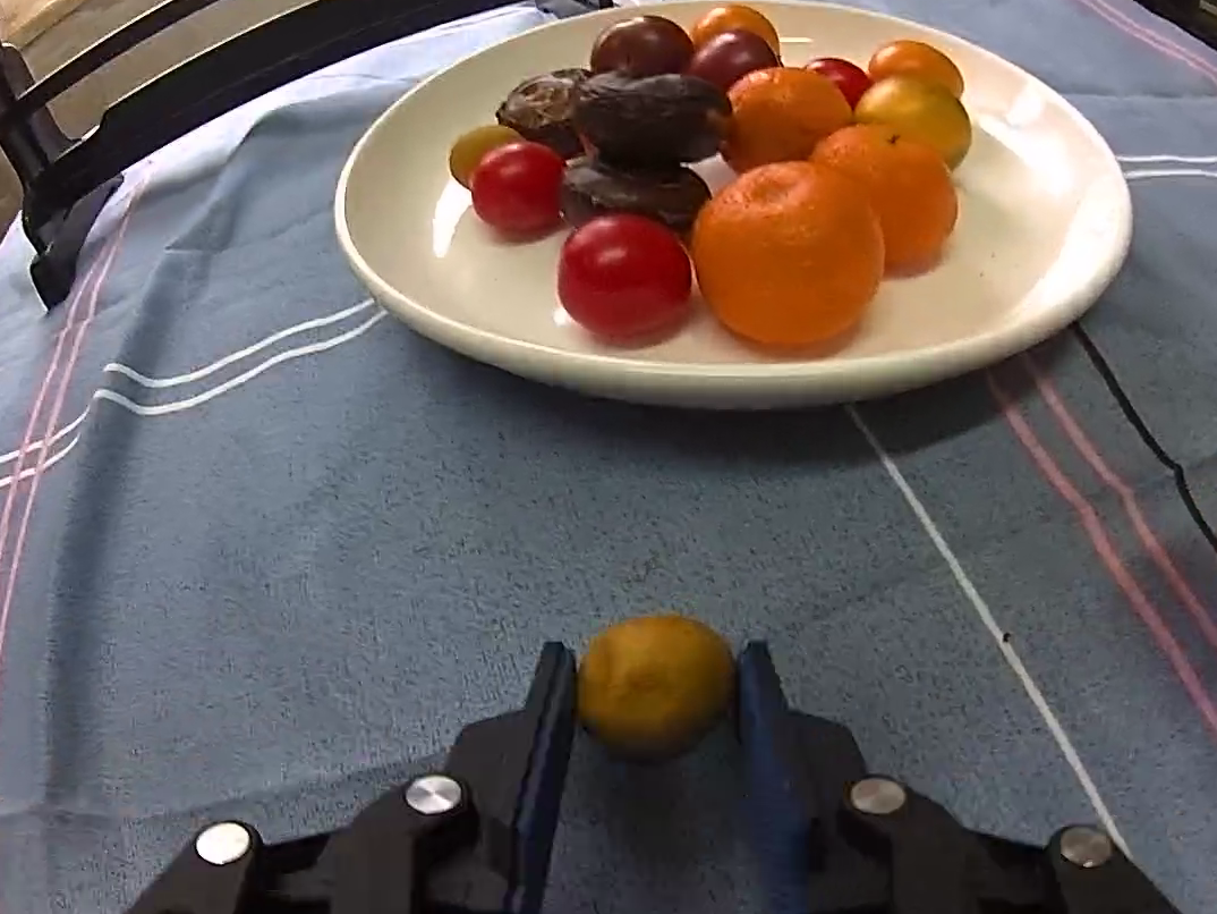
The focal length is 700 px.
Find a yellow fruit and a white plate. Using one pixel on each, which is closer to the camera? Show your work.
Yellow fruit: pixel (658, 680), depth: about 11.1 cm
White plate: pixel (1043, 230), depth: about 18.0 cm
Comparison: 11.1 < 18.0
Closer: yellow fruit
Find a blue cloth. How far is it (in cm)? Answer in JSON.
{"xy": [205, 542], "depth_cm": 15.8}
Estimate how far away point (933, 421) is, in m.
0.160
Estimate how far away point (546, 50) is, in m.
0.257
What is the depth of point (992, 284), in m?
0.174
